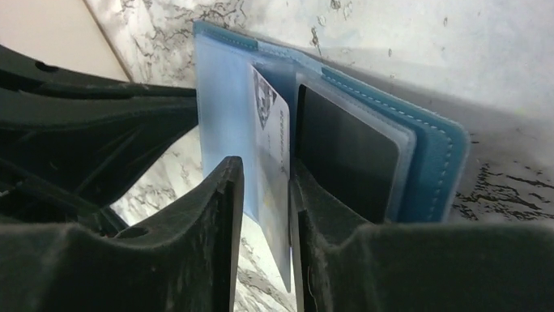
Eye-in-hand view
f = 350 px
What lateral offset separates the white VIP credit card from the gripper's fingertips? 3 millimetres to the right.
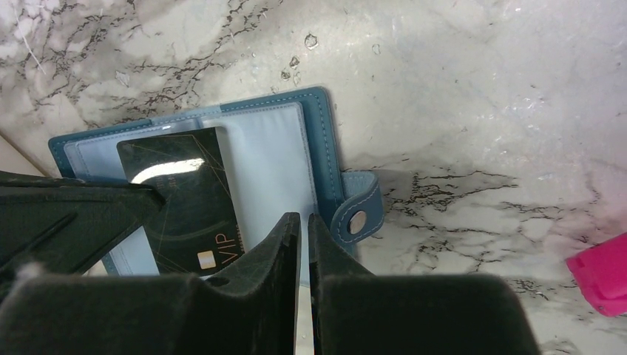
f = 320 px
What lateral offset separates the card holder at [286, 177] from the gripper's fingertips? 9 millimetres to the left.
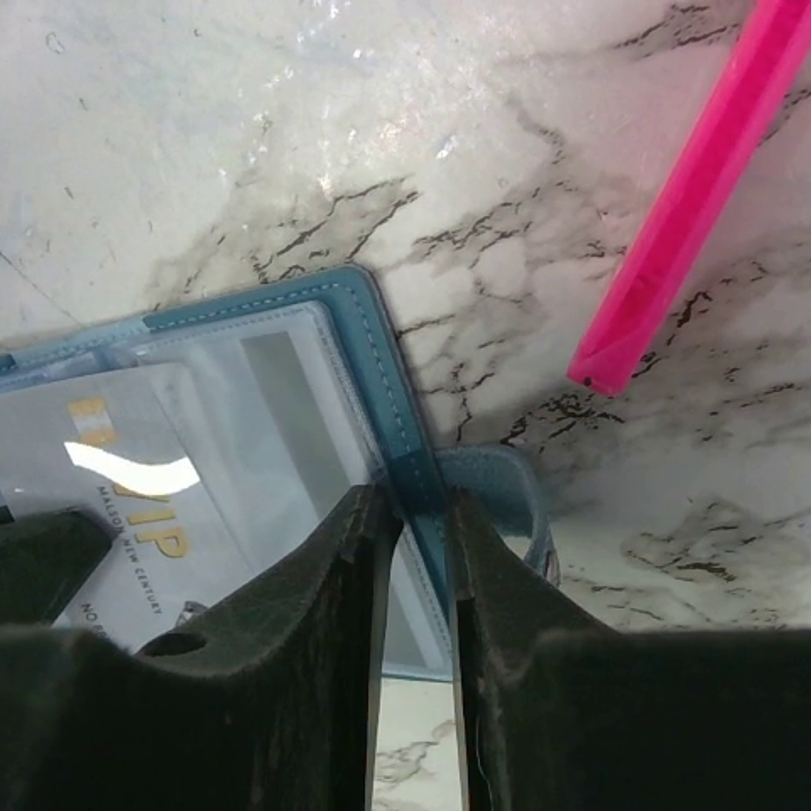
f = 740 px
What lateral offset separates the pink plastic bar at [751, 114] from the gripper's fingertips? 39 millimetres to the right.
